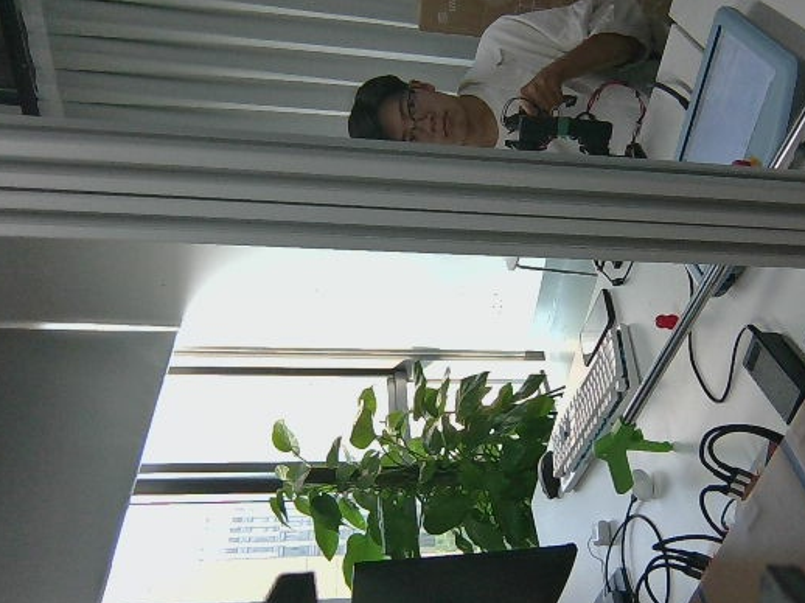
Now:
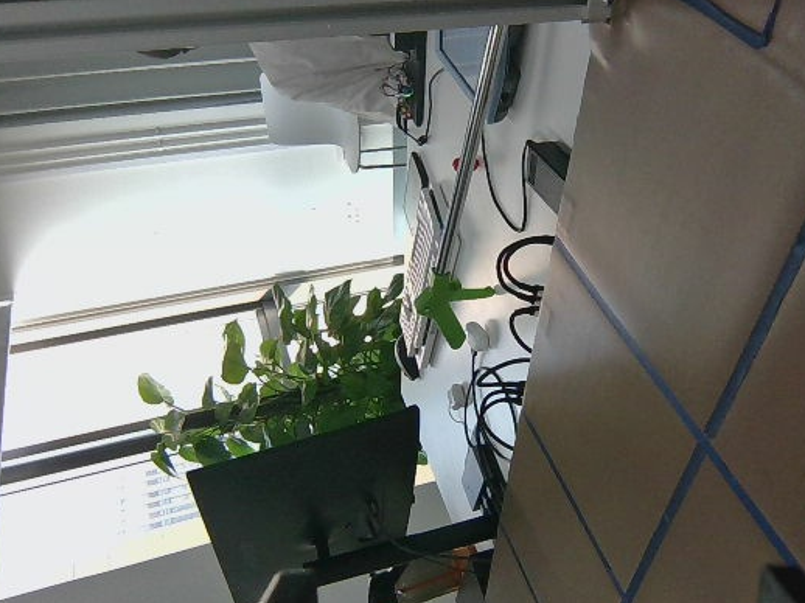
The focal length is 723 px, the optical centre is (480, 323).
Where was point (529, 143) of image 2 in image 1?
[751, 328]
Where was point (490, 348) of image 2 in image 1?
[653, 499]
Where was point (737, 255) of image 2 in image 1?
out of view
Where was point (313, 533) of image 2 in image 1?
out of view
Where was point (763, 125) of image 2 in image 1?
out of view
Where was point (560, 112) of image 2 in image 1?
[793, 309]
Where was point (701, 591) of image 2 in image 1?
out of view
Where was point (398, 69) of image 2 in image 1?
hidden
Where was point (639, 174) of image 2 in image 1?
out of view
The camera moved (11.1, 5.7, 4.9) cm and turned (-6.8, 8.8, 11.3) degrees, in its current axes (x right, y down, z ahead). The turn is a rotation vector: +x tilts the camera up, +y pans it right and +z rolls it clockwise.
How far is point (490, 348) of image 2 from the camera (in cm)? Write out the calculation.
Same point in image 1: (653, 499)
Lens distortion: small
With the camera's turn undone = (653, 499) rotated by (6.8, -8.8, -11.3) degrees = (559, 382)
Disparity in x = 559 − 490 = 69 px
Pixels from centre = 559 − 480 = 79 px
Depth = (focal length × move right − pixels from centre × move ahead) / disparity = (723 × 11.1 − 79 × 4.9) / 69 = (8025.3 − 387.1) / 69 = 7638.2 / 69 = 110.7 cm
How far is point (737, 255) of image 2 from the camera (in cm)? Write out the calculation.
Same point in image 1: out of view, so can't triangulate
Estimated depth ≈ 42.9 cm
